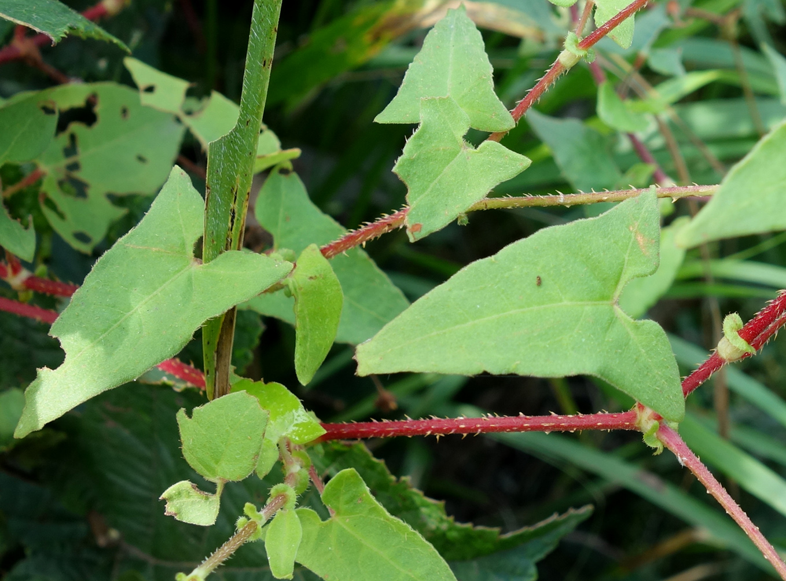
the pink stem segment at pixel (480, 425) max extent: 5 cm
